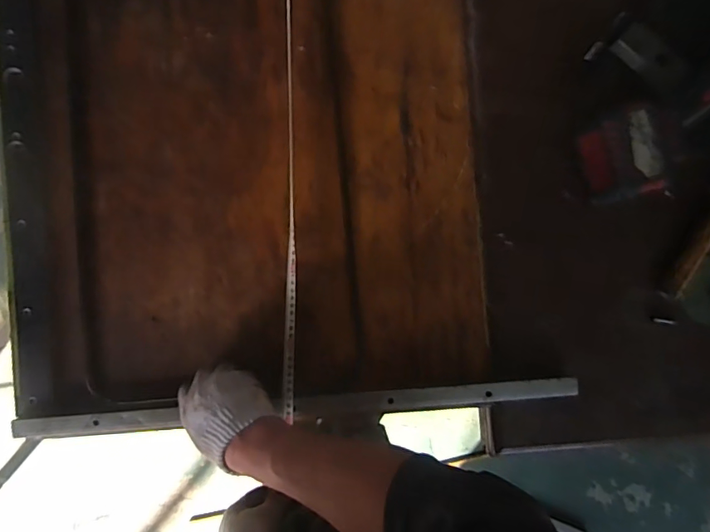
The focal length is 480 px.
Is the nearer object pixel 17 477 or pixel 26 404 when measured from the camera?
pixel 26 404

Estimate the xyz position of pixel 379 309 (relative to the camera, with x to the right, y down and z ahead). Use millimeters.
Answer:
(32, 62, 664)

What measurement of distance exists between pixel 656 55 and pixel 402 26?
34.5 cm

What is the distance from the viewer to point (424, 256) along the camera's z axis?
67.2 centimetres

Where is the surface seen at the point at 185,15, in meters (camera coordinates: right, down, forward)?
(-0.238, -0.348, 0.671)

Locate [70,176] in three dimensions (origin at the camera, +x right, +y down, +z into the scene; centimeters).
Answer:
(-38.8, -12.1, 62.9)

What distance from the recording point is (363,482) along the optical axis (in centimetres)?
44.0

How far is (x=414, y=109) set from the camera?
0.70 metres

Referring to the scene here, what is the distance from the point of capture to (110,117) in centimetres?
64.7

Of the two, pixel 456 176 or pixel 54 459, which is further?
pixel 54 459

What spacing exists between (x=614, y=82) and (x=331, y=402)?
22.90 inches

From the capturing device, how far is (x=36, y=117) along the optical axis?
62.9 cm

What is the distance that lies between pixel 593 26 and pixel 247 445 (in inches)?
28.52

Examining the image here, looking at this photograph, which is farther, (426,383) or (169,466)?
(169,466)

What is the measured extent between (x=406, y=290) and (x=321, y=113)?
27.3 cm

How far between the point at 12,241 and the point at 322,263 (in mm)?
418

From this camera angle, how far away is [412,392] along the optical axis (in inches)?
24.96

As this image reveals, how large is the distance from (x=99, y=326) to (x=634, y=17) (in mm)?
851

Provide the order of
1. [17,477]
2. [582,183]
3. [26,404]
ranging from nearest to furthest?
[26,404] → [582,183] → [17,477]

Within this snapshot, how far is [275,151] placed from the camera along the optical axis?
660 mm

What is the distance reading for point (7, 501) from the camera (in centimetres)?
127.9

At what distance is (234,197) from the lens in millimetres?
652

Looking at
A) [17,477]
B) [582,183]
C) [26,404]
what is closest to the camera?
[26,404]
